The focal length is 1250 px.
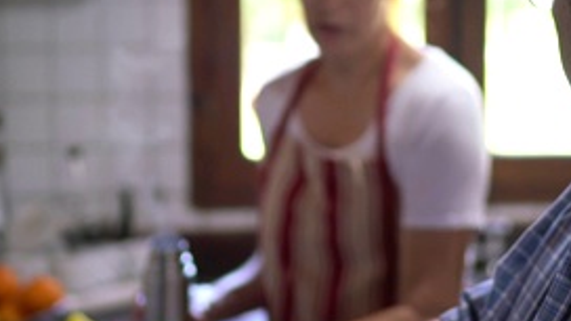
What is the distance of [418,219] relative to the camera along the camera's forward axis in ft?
5.77

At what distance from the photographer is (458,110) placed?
176 cm

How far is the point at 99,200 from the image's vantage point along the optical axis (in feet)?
9.69

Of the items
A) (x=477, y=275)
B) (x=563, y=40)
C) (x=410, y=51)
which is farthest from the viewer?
(x=477, y=275)

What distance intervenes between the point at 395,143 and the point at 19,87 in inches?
54.1

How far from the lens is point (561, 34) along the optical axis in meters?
1.08

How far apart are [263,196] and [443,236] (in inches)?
15.0

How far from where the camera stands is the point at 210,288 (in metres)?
2.46

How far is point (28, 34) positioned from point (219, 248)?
666mm

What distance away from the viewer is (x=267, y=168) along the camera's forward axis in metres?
2.03

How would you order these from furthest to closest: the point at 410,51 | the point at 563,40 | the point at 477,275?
the point at 477,275 > the point at 410,51 > the point at 563,40

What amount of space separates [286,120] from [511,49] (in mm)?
1125

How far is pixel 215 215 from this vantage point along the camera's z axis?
2967mm

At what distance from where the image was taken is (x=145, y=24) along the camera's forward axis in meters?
2.93

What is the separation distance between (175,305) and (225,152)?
110 cm

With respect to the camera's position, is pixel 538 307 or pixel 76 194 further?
pixel 76 194

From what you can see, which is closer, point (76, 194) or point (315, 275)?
point (315, 275)

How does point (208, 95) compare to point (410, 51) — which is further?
point (208, 95)

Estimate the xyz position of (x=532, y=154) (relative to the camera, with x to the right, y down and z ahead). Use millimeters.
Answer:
(599, -15, 3005)

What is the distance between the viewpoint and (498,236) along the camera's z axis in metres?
2.61

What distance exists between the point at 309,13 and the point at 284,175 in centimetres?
27

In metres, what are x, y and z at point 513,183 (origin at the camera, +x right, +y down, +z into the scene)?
(0.55, 0.06, 3.00)

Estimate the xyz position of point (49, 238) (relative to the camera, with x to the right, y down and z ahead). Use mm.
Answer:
(-527, 173, 2833)
